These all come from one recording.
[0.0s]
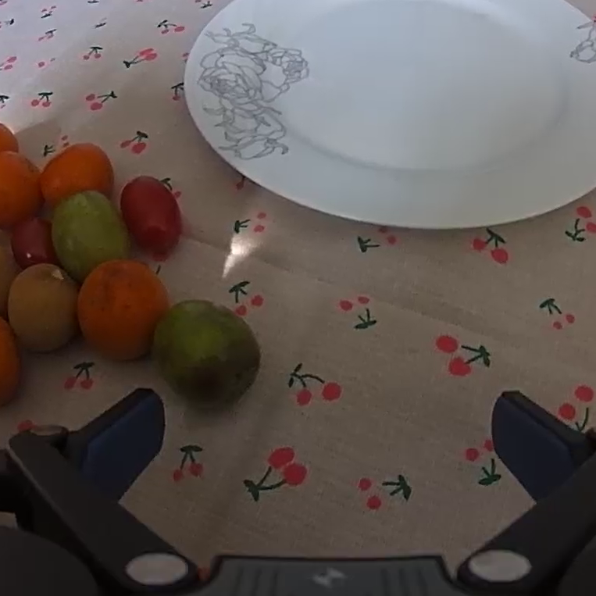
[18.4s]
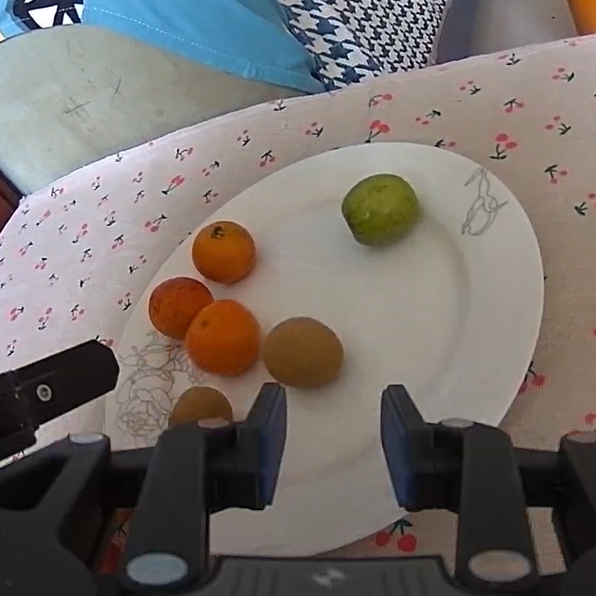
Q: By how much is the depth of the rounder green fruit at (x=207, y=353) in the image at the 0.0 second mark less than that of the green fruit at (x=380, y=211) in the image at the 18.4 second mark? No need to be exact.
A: 9 cm
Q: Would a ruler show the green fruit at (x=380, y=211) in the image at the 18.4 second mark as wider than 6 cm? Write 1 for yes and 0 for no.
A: 0
